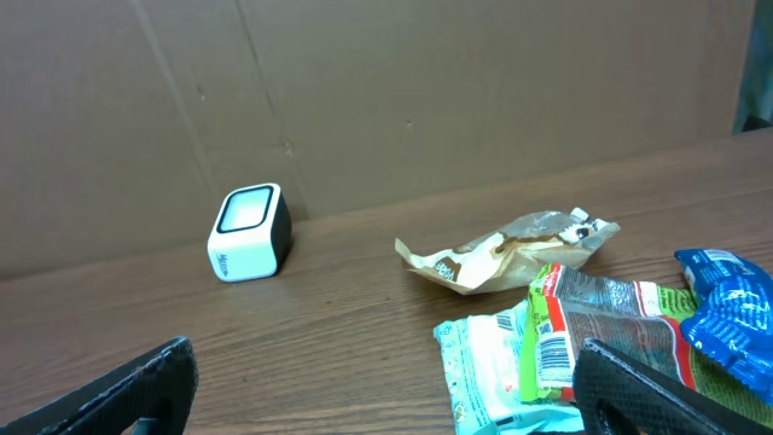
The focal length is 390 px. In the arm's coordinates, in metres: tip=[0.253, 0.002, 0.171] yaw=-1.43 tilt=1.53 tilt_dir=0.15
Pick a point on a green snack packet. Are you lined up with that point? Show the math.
Green snack packet: at (637, 308)
Going straight down, the gripper lands: below the picture
Gap right in the picture ≈ 0.164 m
Gap up in the picture ≈ 0.174 m
Picture right, in the arm's axes = (cos(yaw), sin(yaw)) = (cos(-1.43), sin(-1.43)) = (0.140, -0.990)
Picture up, in the arm's axes = (-sin(yaw), cos(yaw)) = (0.990, 0.140)
Move = gap right × picture right + gap up × picture up = 0.164 × (0.140, -0.990) + 0.174 × (0.990, 0.140) = (0.195, -0.138) m
Target = tip + move = (0.253, 0.002) + (0.195, -0.138) = (0.448, -0.136) m
Distance to move = √(0.195² + (-0.138)²) = 0.239 m
Lined up (within 0.02 m)? 0.239 ≥ 0.02, so no
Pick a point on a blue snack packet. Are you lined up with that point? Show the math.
Blue snack packet: at (728, 330)
Going straight down, the gripper lands: below the picture
Gap right in the picture ≈ 0.162 m
Gap up in the picture ≈ 0.091 m
Picture right, in the arm's axes = (cos(yaw), sin(yaw)) = (cos(-1.43), sin(-1.43)) = (0.140, -0.990)
Picture up, in the arm's axes = (-sin(yaw), cos(yaw)) = (0.990, 0.140)
Move = gap right × picture right + gap up × picture up = 0.162 × (0.140, -0.990) + 0.091 × (0.990, 0.140) = (0.113, -0.148) m
Target = tip + move = (0.253, 0.002) + (0.113, -0.148) = (0.366, -0.146) m
Distance to move = √(0.113² + (-0.148)²) = 0.186 m
Lined up (within 0.02 m)? 0.186 ≥ 0.02, so no
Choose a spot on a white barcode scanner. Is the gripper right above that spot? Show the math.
White barcode scanner: at (248, 243)
Going straight down, the gripper lands: below the picture
Gap right in the picture ≈ -0.214 m
Gap up in the picture ≈ 0.361 m
Picture right, in the arm's axes = (cos(yaw), sin(yaw)) = (cos(-1.43), sin(-1.43)) = (0.140, -0.990)
Picture up, in the arm's axes = (-sin(yaw), cos(yaw)) = (0.990, 0.140)
Move = gap right × picture right + gap up × picture up = -0.214 × (0.140, -0.990) + 0.361 × (0.990, 0.140) = (0.327, 0.262) m
Target = tip + move = (0.253, 0.002) + (0.327, 0.262) = (0.580, 0.264) m
Distance to move = √(0.327² + 0.262²) = 0.419 m
Lined up (within 0.02 m)? 0.419 ≥ 0.02, so no
